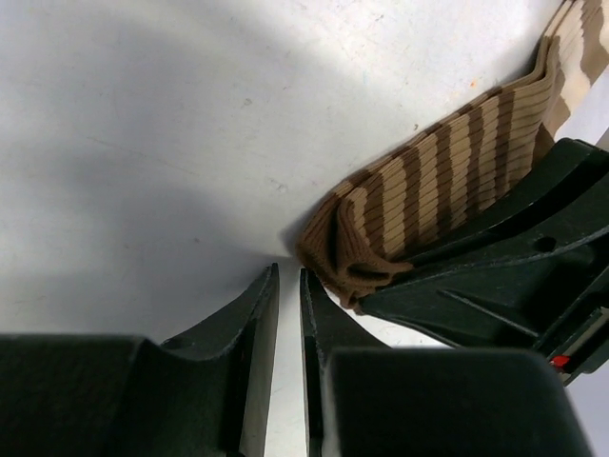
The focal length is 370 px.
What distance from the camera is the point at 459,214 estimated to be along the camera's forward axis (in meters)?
0.209

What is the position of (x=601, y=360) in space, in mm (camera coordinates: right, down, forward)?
(130, 56, 161)

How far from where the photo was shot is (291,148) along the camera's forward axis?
13.5 cm

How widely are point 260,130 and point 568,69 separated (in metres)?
0.227

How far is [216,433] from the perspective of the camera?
60 mm

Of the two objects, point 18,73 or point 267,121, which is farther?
point 267,121

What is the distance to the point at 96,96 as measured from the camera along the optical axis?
0.093 meters

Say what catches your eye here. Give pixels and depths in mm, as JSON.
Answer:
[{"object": "brown striped sock", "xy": [433, 186], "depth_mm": 184}]

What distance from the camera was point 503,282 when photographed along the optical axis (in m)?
0.164

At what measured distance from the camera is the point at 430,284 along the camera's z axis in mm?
166

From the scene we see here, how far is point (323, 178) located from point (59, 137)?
9.0 centimetres

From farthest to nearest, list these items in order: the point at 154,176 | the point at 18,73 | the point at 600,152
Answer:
the point at 600,152 → the point at 154,176 → the point at 18,73

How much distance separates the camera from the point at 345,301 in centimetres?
16.8

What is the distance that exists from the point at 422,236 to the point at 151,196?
13.7 centimetres

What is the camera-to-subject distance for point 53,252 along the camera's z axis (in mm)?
101

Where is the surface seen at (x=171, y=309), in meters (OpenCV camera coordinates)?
(-0.046, 0.028, 0.131)

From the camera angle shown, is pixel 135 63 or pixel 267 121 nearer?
pixel 135 63

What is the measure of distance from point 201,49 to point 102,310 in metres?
0.084
